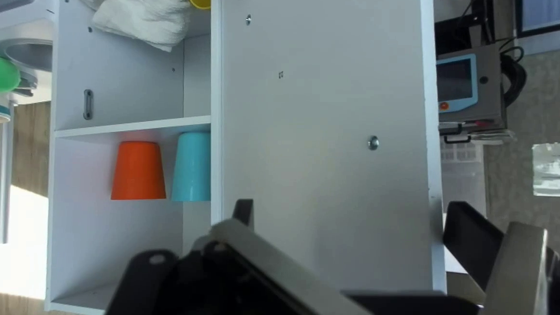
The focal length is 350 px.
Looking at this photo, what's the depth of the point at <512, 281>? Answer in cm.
Maybe 9.1 centimetres.
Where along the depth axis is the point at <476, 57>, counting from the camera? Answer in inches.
64.2 inches.
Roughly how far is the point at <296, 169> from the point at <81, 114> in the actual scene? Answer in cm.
My estimate is 37.5 centimetres.
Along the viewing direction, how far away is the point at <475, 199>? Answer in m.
Around 2.086 metres.
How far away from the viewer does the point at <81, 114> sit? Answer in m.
Around 0.507 metres.
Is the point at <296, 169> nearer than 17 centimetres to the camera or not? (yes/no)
no
